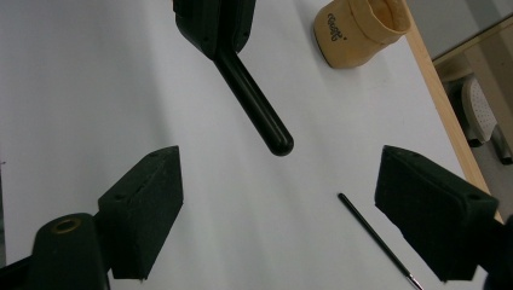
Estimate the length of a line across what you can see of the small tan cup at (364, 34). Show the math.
Real size: about 9.6 cm
Edge pixels: (315, 34), (404, 34)
Size in the image = 404 - 315 = 89 px
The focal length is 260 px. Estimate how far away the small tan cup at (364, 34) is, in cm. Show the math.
Distance = focal length * real size / size in the image = 260 * 9.6 / 89 = 28.0 cm
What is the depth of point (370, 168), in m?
0.30
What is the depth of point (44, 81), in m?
0.18
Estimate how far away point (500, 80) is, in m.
1.14
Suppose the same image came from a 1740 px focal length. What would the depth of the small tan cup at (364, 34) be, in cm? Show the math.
Distance = focal length * real size / size in the image = 1740 * 9.6 / 89 = 187.7 cm
